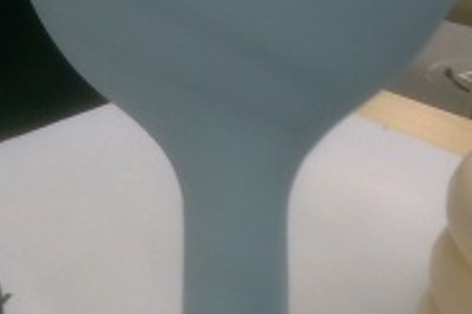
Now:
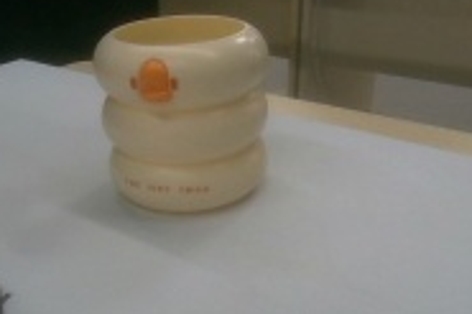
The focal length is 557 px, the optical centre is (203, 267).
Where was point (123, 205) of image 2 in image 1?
out of view
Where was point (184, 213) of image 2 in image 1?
out of view
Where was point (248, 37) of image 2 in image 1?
out of view
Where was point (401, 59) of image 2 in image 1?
out of view
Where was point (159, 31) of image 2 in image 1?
out of view
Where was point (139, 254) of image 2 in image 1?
out of view
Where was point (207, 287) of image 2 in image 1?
out of view
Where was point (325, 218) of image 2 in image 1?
out of view
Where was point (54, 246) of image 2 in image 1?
out of view
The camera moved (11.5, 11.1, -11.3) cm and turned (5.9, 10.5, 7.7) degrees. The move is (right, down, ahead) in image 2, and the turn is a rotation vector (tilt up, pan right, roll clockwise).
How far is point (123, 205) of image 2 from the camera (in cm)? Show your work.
Match in image 1: out of view, so can't triangulate
Depth ≈ 35.6 cm
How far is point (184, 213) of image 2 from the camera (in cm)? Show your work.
Match in image 1: out of view, so can't triangulate
Depth ≈ 34.4 cm
